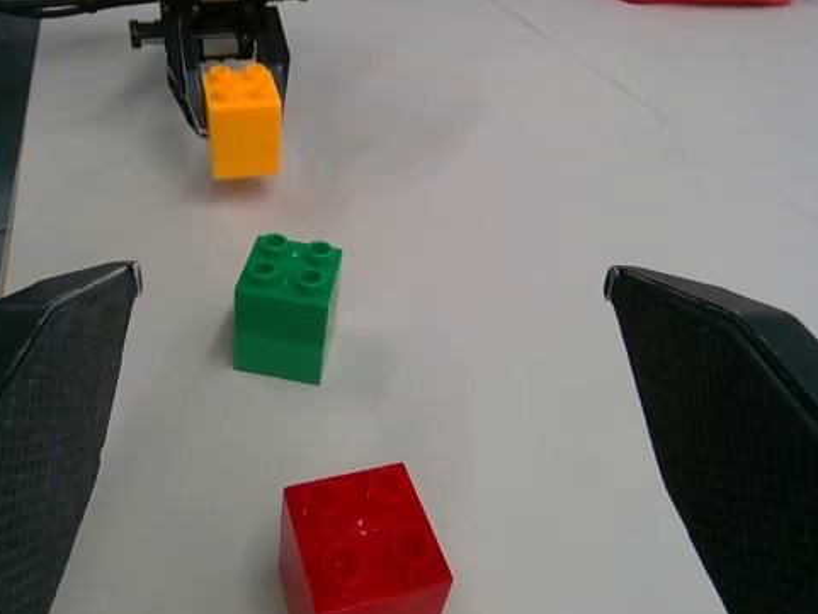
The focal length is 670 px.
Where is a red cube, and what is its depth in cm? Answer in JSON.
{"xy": [366, 575], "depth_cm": 14.3}
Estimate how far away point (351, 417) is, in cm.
22.2
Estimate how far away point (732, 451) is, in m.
0.071
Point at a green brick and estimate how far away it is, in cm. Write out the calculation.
Position in the image: (286, 289)
Endpoints: (272, 375), (296, 242)
Apparent span = √((296 − 272)² + (375 − 242)²) = 135 px
Physical span ≈ 4.6 cm
Distance from the camera = focal length × physical span / apparent span = 670 × 4.6 / 135 = 22.8 cm
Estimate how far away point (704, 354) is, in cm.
7.6
